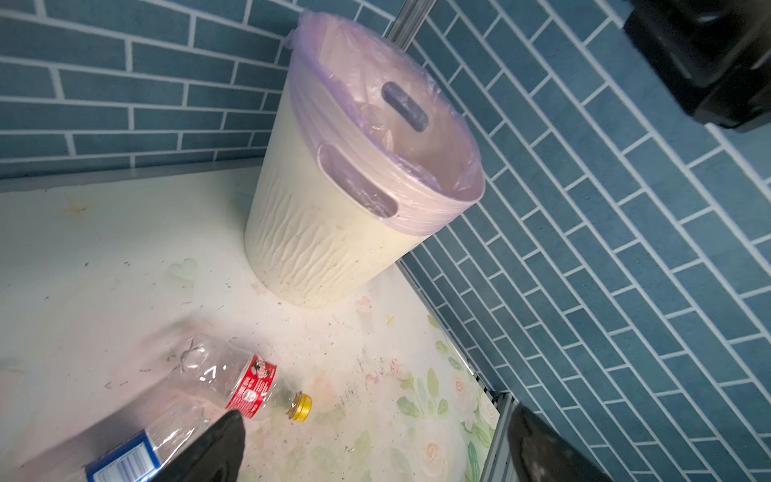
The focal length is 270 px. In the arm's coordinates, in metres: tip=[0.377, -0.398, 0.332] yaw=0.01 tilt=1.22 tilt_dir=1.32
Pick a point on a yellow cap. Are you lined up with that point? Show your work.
Yellow cap: at (301, 407)
Going straight down, the gripper lands at: (209, 471)
Gap right in the picture ≈ 0.078 m
Gap up in the picture ≈ 0.061 m
Picture right, in the arm's axes = (cos(yaw), sin(yaw)) = (cos(0.01), sin(0.01)) = (1.000, 0.010)
Picture up, in the arm's axes = (-sin(yaw), cos(yaw)) = (-0.010, 1.000)
Move = gap right × picture right + gap up × picture up = 0.078 × (1.000, 0.010) + 0.061 × (-0.010, 1.000) = (0.077, 0.062) m
New position = tip + move = (0.377, -0.398) + (0.077, 0.062) = (0.454, -0.336) m
Distance to move = √(0.077² + 0.062²) = 0.099 m
Lined up (within 0.02 m)? 0.099 ≥ 0.02, so no
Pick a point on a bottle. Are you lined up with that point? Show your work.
Bottle: at (218, 378)
Going straight down, the gripper lands at: (209, 471)
Gap right in the picture ≈ -0.022 m (measured in the arm's xy plane; from this camera angle, the point appears right of the landing spot)
Gap up in the picture ≈ 0.083 m
Picture right, in the arm's axes = (cos(yaw), sin(yaw)) = (cos(0.01), sin(0.01)) = (1.000, 0.010)
Picture up, in the arm's axes = (-sin(yaw), cos(yaw)) = (-0.010, 1.000)
Move = gap right × picture right + gap up × picture up = -0.022 × (1.000, 0.010) + 0.083 × (-0.010, 1.000) = (-0.023, 0.083) m
New position = tip + move = (0.377, -0.398) + (-0.023, 0.083) = (0.354, -0.315) m
Distance to move = √((-0.023)² + 0.083²) = 0.086 m
Lined up (within 0.02 m)? 0.086 ≥ 0.02, so no
